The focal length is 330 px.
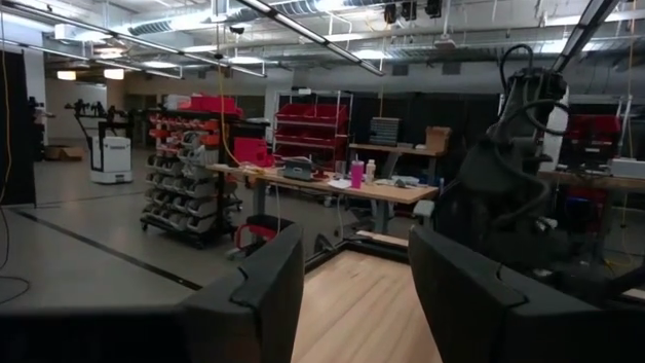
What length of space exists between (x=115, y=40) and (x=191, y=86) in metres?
1.362

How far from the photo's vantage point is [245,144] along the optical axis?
3.055 m

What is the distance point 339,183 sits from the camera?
2.375 meters

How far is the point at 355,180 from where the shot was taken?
7.616ft

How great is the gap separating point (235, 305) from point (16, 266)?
335.5cm

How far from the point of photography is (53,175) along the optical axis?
17.447 feet

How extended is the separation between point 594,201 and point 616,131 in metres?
0.825

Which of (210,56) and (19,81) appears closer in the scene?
(19,81)

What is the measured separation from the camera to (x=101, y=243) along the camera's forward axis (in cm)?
305.9

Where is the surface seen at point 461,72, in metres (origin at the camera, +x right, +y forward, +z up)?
(2.056, 4.878, 1.607)

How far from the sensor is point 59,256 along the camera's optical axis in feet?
8.893

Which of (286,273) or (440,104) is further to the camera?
(440,104)

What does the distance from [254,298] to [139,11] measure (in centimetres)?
600.5

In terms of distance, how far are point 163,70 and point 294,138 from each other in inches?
98.21

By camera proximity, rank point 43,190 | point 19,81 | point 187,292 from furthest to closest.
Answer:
point 43,190
point 19,81
point 187,292

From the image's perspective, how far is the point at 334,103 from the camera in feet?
17.415

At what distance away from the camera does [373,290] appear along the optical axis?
626mm

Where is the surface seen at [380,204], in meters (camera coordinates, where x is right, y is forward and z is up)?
(0.445, 2.548, -0.174)

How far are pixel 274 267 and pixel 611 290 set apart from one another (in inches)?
30.13

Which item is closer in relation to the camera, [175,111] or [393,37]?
[175,111]

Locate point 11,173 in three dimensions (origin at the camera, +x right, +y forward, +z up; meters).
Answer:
(-3.400, 3.646, 0.089)

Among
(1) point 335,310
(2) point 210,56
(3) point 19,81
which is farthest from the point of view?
(2) point 210,56

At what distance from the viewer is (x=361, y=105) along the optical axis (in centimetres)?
507.9
